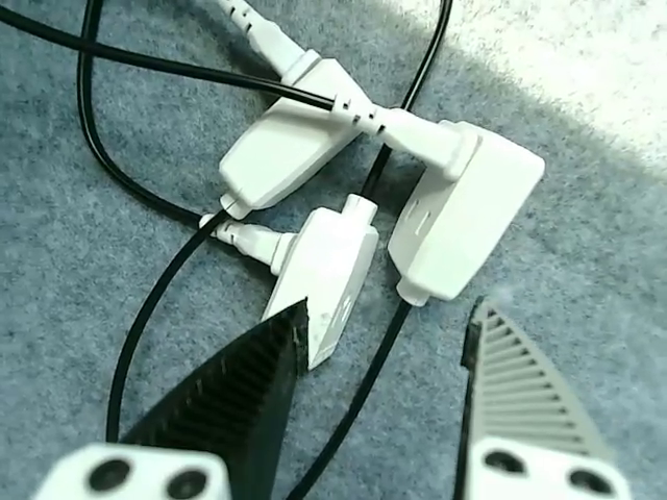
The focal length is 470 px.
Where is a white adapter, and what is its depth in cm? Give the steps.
Pixel: (452, 223)
Opposite edges: (401, 296), (505, 139)
Size in the image = √((505 - 401)² + (296 - 139)²) = 188 px
True size ≈ 5.4 cm
Depth = focal length × true size / size in the image = 470 × 5.4 / 188 = 13.5 cm
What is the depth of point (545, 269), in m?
0.15
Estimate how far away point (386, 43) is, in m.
0.15
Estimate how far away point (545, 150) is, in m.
0.15
